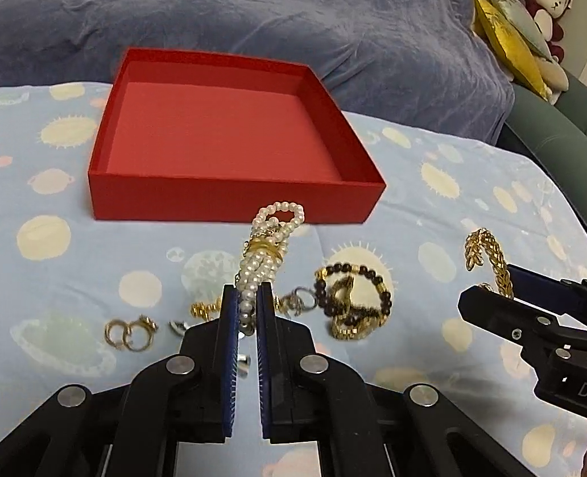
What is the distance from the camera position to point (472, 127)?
1064 millimetres

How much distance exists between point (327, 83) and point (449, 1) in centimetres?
93.3

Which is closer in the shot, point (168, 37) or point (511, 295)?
point (511, 295)

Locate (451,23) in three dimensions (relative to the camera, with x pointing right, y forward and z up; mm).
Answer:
(683, 1144, 851)

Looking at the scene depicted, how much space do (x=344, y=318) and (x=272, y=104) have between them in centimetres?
30.0

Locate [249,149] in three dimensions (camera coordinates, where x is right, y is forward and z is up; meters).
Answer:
(-0.045, 0.359, 0.093)

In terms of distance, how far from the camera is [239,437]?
0.181 metres

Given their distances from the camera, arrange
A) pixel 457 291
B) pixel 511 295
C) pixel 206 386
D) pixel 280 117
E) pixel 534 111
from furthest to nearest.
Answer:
1. pixel 534 111
2. pixel 280 117
3. pixel 457 291
4. pixel 511 295
5. pixel 206 386

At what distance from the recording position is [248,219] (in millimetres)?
287

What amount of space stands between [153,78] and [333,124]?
0.232m

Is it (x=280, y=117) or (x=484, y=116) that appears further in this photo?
(x=484, y=116)

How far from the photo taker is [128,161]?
294 mm

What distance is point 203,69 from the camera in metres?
0.398

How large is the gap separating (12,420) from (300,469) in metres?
0.171

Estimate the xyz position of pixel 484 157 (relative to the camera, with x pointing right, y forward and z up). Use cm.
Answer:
(34.1, 54.6, 13.4)

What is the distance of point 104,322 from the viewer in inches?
7.77

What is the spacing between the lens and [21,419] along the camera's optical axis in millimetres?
136

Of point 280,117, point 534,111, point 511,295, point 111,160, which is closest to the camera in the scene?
point 511,295

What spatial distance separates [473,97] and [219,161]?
3.441 feet

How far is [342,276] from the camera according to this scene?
0.286m

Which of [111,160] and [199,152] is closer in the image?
[111,160]

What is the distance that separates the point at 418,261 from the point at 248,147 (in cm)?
20.8

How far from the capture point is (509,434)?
225 millimetres
